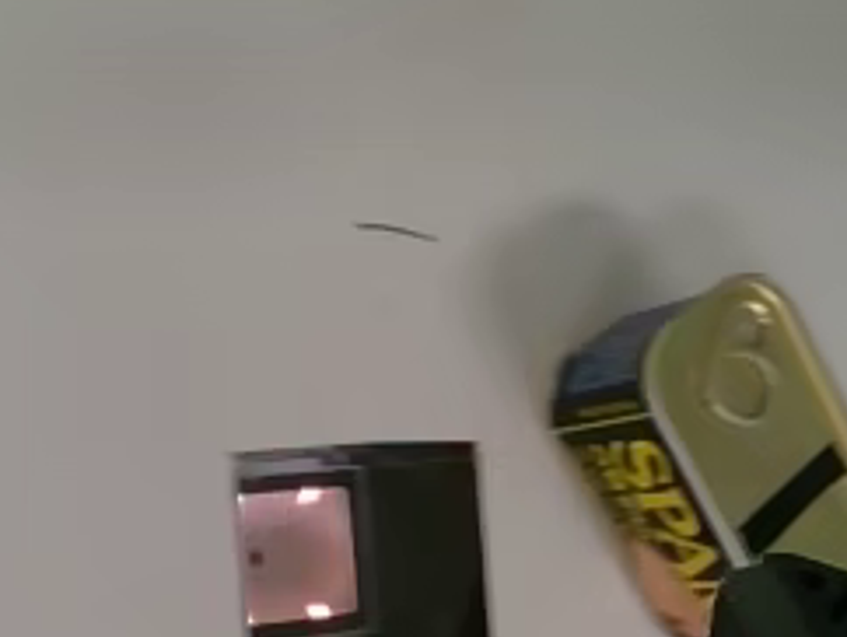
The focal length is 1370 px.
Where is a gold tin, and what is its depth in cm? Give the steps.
Position in the image: (701, 418)
Opposite edges: (617, 523), (843, 410)
Span in pixels = √((843 - 617)² + (523 - 410)²) = 253 px
Actual span ≈ 6.6 cm
Depth = focal length × actual span / span in pixels = 1370 × 6.6 / 253 = 35.7 cm
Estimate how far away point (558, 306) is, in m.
0.38
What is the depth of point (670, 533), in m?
0.36
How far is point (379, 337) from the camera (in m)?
0.36
